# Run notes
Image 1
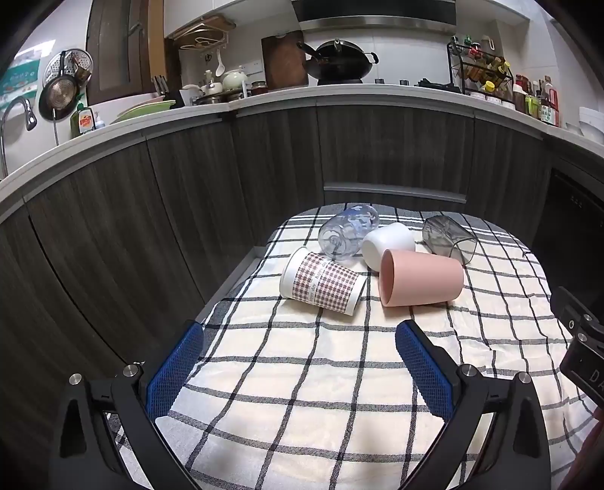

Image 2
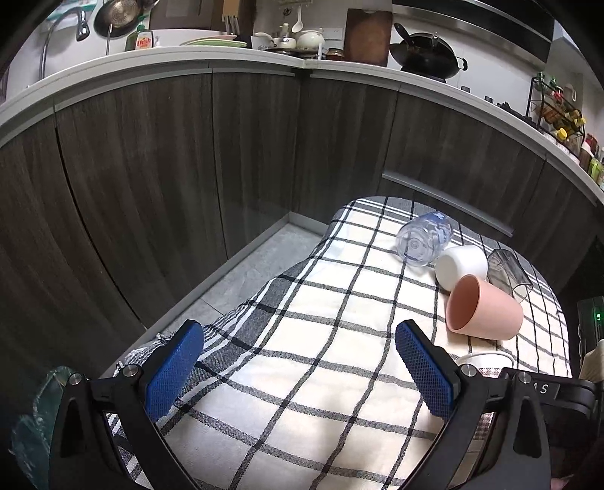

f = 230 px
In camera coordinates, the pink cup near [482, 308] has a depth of 193 millimetres.
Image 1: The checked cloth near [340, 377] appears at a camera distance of 213 millimetres.
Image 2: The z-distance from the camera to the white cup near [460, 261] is 257 millimetres.
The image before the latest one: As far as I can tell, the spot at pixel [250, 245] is 1181 millimetres from the camera.
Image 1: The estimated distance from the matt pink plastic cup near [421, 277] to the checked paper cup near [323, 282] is 118 millimetres.
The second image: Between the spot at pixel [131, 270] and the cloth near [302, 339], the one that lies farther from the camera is the spot at pixel [131, 270].
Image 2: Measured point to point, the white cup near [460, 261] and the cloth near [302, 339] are 229 millimetres apart.
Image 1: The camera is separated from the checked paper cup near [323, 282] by 266 millimetres.
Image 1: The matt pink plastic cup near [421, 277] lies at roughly 247 millimetres from the camera.
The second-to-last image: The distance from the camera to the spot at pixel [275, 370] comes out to 228 millimetres.
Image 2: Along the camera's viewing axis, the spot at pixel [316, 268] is 308 millimetres out.
